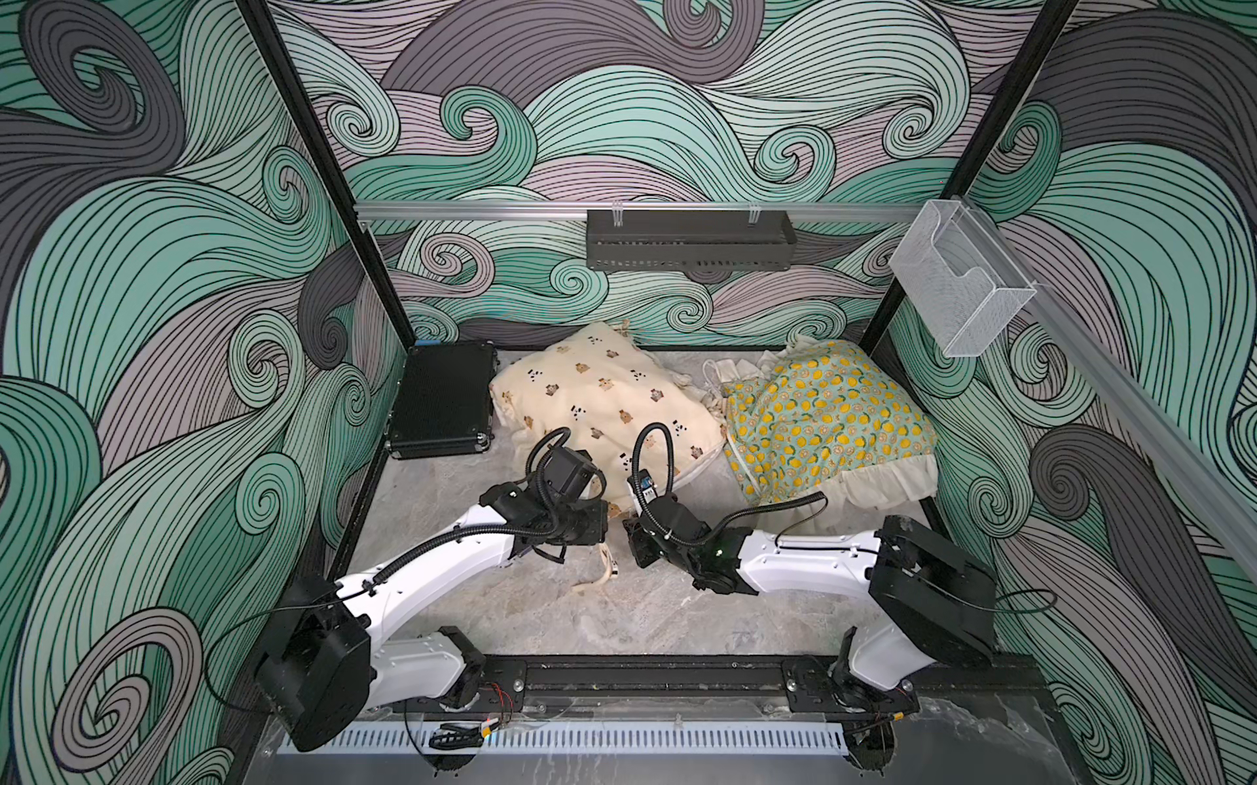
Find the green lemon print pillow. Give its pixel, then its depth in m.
(806, 419), 1.022 m
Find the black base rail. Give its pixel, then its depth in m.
(756, 689), 0.757 m
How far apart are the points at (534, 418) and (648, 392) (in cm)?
24.4
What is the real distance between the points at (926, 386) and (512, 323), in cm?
98.6
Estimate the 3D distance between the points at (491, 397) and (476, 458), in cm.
14.0
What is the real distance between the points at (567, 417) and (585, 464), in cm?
31.4
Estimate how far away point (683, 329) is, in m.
1.258
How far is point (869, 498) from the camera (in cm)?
93.9
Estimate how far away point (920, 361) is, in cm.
107.1
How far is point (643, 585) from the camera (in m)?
0.856
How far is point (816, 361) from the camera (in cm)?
106.1
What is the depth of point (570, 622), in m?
0.814
